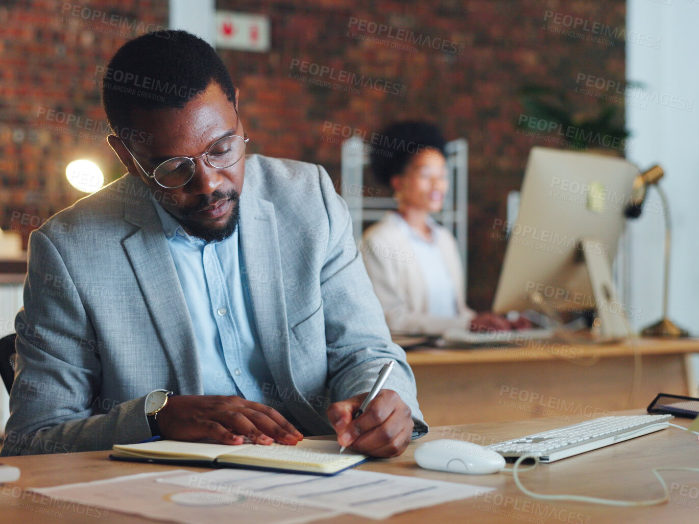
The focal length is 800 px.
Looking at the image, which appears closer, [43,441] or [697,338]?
[43,441]

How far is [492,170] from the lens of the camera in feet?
18.3

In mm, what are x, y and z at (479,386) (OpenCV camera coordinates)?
(398, 381, 2439)

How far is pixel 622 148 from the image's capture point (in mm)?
5377

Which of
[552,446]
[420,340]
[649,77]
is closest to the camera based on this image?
[552,446]

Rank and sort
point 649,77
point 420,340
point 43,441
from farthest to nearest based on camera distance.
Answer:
point 649,77 → point 420,340 → point 43,441

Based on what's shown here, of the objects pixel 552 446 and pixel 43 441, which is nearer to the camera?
pixel 552 446

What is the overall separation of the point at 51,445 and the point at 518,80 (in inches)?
195

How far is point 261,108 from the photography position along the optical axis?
5.02 m

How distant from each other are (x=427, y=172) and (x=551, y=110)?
44.4 inches

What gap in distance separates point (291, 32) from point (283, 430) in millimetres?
4343

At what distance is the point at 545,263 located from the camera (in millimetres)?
2392

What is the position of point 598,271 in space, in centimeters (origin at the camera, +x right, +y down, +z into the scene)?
(77, 3, 247)

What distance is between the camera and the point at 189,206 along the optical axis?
139 cm

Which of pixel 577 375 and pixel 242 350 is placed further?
pixel 577 375

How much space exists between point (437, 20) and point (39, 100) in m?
2.67

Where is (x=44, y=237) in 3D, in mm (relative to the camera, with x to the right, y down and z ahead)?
(-529, -42, 1387)

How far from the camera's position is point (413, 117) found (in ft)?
17.7

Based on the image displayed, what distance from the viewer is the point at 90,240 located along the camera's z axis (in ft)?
4.59

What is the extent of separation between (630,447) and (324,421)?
21.6 inches

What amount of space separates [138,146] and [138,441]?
20.0 inches

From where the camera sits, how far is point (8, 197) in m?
4.58

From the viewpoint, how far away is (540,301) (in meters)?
2.48
